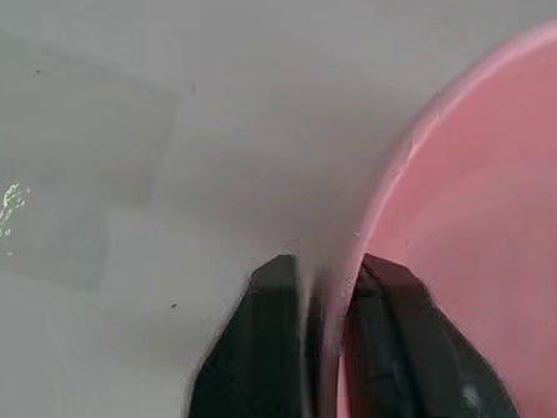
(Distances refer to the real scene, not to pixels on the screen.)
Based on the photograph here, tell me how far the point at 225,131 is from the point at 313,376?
0.09m

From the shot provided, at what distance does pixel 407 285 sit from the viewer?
75 mm

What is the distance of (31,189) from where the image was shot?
0.14 metres

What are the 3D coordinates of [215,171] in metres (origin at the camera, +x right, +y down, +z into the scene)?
(-0.019, -0.011, 0.147)

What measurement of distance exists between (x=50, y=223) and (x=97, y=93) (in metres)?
0.04

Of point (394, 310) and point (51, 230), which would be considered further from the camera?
point (51, 230)

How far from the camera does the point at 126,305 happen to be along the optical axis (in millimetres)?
136

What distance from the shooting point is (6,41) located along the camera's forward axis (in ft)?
0.44

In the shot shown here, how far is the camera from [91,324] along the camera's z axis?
13.4 centimetres

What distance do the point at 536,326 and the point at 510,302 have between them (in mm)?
12

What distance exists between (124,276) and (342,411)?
0.08 m

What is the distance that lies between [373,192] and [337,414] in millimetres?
35

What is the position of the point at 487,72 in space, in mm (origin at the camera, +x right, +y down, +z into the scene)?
(35, -23, 83)

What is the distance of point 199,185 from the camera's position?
14.5cm

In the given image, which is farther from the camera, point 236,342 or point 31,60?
point 31,60

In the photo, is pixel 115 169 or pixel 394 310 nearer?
pixel 394 310

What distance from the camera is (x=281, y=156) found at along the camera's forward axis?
14.9cm

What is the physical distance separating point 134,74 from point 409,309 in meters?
0.11

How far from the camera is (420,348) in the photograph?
64 millimetres

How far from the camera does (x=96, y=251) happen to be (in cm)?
13.7

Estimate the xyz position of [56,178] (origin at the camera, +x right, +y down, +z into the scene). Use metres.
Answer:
(-0.062, -0.009, 0.137)
